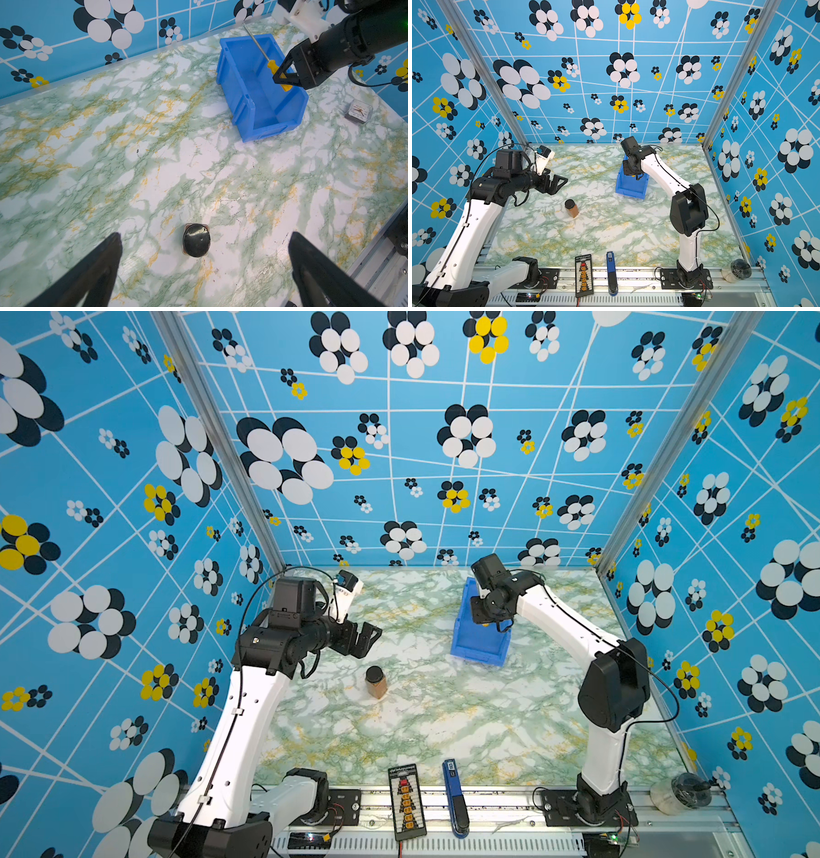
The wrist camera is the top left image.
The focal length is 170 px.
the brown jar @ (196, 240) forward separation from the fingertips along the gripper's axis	11.1 cm.
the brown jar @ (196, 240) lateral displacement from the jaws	0.5 cm to the left.
